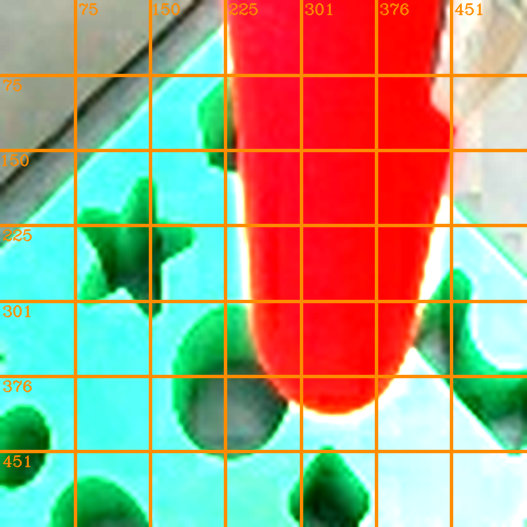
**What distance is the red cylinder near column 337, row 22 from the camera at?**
The red cylinder near column 337, row 22 appears at a camera distance of 12.6 centimeters.

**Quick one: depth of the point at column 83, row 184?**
The picture puts the point at column 83, row 184 at a depth of 38.5 centimeters.

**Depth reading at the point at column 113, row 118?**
The depth of the point at column 113, row 118 is 46.5 centimeters.

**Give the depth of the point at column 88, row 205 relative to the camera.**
The distance from the camera to the point at column 88, row 205 is 38.2 centimeters.

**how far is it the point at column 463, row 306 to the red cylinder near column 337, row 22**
The 3D distance between the point at column 463, row 306 and the red cylinder near column 337, row 22 comes to 27.3 centimeters.

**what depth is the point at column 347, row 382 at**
The point at column 347, row 382 sits 22.4 centimeters from the camera.

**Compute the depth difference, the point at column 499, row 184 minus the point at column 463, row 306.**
Taking the point at column 463, row 306 as the reference, the point at column 499, row 184 is farther away by 5.8 centimeters.

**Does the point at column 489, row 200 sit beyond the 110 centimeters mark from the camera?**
no

